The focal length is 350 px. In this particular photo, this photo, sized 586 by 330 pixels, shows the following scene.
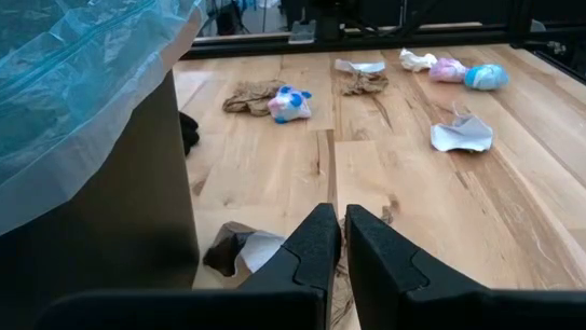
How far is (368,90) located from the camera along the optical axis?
51.6cm

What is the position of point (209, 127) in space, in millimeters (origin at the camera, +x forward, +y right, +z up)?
(459, -107, 48)

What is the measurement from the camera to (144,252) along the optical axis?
174 millimetres

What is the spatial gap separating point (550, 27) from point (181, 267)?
0.82 meters

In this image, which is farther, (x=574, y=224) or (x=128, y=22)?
(x=574, y=224)

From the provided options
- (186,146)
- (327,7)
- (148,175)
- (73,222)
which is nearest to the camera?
(73,222)

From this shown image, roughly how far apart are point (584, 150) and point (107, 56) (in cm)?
43.5

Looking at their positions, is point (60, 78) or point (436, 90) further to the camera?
point (436, 90)

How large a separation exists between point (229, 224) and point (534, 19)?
783 mm

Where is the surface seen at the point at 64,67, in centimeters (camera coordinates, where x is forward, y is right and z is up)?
(9.9, -6.3, 2.7)

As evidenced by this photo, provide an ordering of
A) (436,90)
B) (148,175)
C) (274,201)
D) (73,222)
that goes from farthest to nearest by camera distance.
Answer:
(436,90)
(274,201)
(148,175)
(73,222)

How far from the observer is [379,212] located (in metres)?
0.30

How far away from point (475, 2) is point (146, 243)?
2.639ft

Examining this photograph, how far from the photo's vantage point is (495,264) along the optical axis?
9.66 inches

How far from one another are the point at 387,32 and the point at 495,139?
0.40 m

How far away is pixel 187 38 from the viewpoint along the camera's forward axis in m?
0.16

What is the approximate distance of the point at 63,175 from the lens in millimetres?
98

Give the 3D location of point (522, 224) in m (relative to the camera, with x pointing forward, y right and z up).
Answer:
(0.274, 0.188, -0.049)

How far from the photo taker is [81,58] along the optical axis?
10.7 cm

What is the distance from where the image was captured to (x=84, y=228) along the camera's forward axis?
0.421 feet

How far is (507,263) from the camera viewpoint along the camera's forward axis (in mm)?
244

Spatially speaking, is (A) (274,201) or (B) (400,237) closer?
(B) (400,237)

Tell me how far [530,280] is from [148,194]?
9.85 inches
